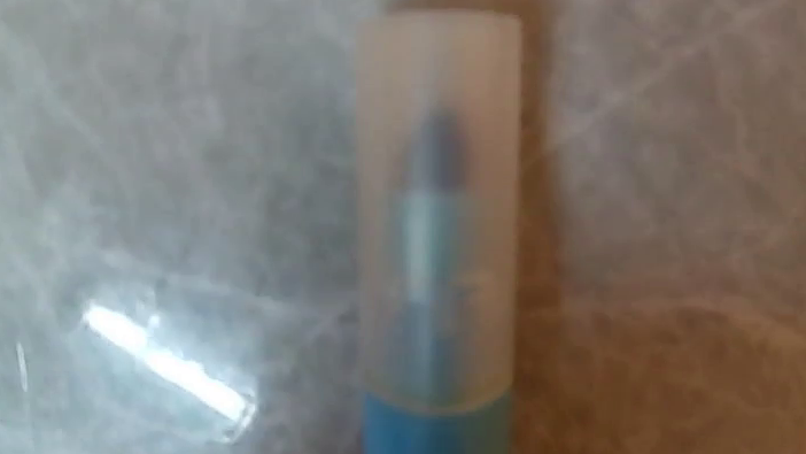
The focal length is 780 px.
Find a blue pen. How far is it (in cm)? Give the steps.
Position in the image: (439, 74)
Endpoints: (365, 399), (509, 399)
Span in the image = 509 - 365 = 144 px
Real span: about 1.4 cm
Depth = focal length * real span / span in the image = 780 * 1.4 / 144 = 7.6 cm
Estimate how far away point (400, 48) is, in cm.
7.1
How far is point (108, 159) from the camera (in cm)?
8.0
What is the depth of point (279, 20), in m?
0.08
